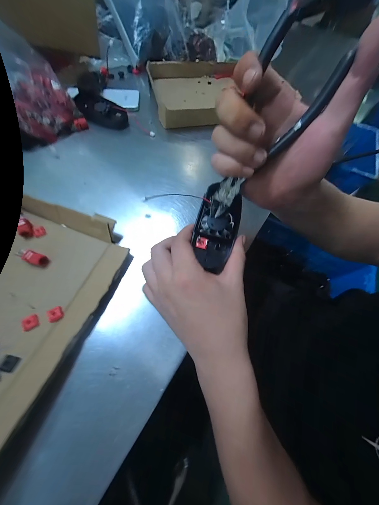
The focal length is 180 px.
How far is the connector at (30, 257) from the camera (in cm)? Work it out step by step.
Opposite edges: (15, 253), (47, 265)
True size ≈ 4.4 cm
Apparent size = √((47 − 15)² + (265 − 253)²) = 34 px
Depth = focal length × true size ÷ apparent size = 180 × 4.4 ÷ 34 = 23.3 cm
